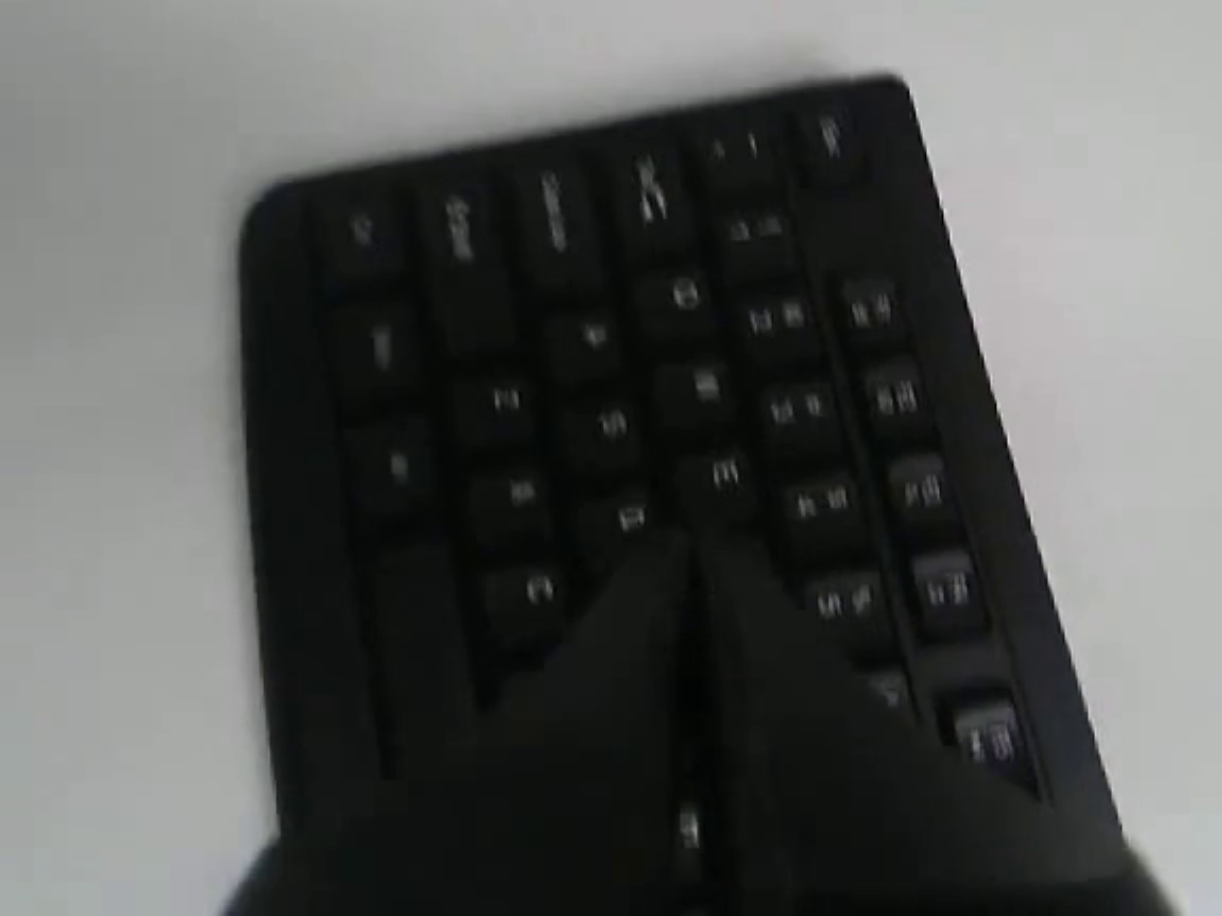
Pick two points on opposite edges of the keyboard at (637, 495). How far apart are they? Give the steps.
Real span ≈ 14.2 cm
Opposite edges: (256, 543), (1005, 450)
Apparent span = √((1005 − 256)² + (543 − 450)²) = 755 px
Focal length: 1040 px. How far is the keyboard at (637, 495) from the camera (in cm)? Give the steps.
Distance = focal length × real span / apparent span = 1040 × 14.2 / 755 = 19.6 cm
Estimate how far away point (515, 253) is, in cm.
20.5
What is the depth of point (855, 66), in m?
0.237
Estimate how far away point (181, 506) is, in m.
0.210
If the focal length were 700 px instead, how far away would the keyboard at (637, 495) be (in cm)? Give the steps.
Distance = focal length × real span / apparent span = 700 × 14.2 / 755 = 13.2 cm
